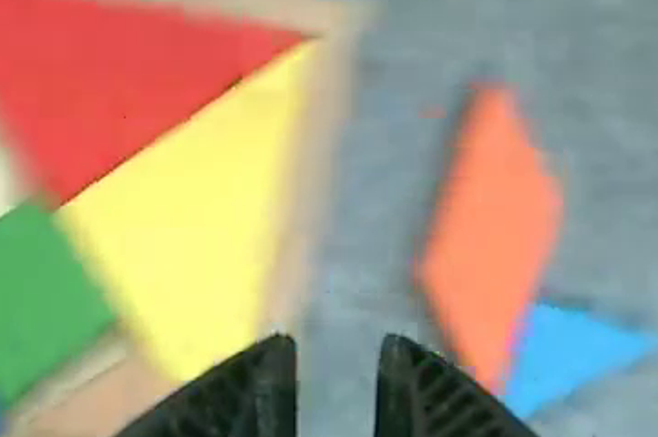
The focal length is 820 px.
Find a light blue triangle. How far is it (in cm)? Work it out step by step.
Position in the image: (578, 348)
Edges: (549, 302), (588, 380)
Size in pixels = √((588 - 549)² + (380 - 302)²) = 87 px
True size ≈ 2.1 cm
Distance = focal length × true size / size in pixels = 820 × 2.1 / 87 = 19.8 cm
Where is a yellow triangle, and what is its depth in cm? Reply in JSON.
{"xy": [205, 233], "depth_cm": 19.2}
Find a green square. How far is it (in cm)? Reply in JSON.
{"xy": [17, 297], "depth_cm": 18.9}
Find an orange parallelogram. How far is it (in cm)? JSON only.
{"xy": [496, 226], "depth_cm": 19.6}
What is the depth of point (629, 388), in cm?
20.6
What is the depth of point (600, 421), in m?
0.206
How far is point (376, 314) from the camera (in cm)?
20.3
